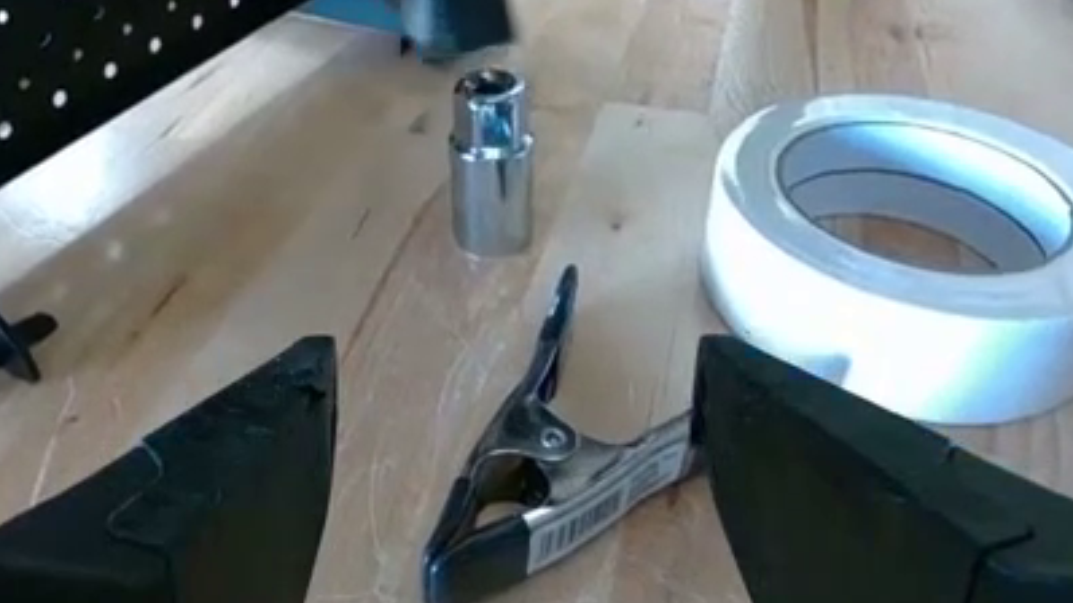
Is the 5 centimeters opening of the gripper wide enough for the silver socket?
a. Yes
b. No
a.
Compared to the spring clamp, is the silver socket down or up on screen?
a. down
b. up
b.
